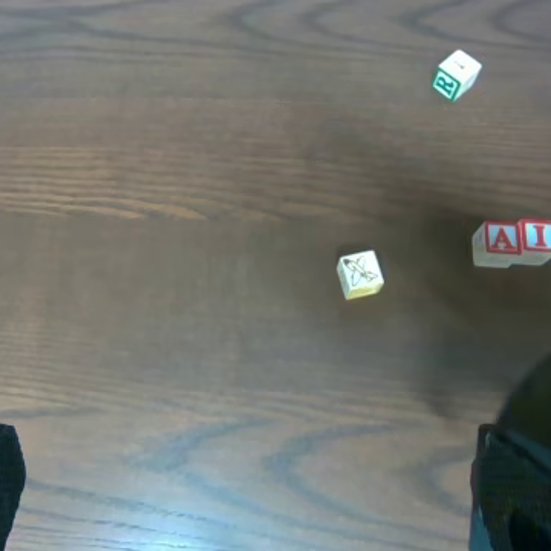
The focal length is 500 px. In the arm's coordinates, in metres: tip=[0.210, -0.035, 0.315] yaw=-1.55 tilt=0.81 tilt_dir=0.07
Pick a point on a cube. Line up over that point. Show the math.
Cube: pixel (358, 273)
Spot straight below the gripper: (264, 458)
Offset right in the picture ≈ 0.080 m
Offset up in the picture ≈ 0.146 m
Picture right, in the arm's axes = (cos(yaw), sin(yaw)) = (cos(-1.55), sin(-1.55)) = (0.021, -1.000)
Picture up, in the arm's axes = (-sin(yaw), cos(yaw)) = (1.000, 0.021)
Move = offset right × picture right + offset up × picture up = 0.080 × (0.021, -1.000) + 0.146 × (1.000, 0.021) = (0.148, -0.077) m
Goal = tip + move = (0.210, -0.035) + (0.148, -0.077) = (0.358, -0.112) m
Length of the move = √(0.148² + (-0.077)²) = 0.167 m
Lined up already (within 0.02 m)? 0.167 ≥ 0.02, so no
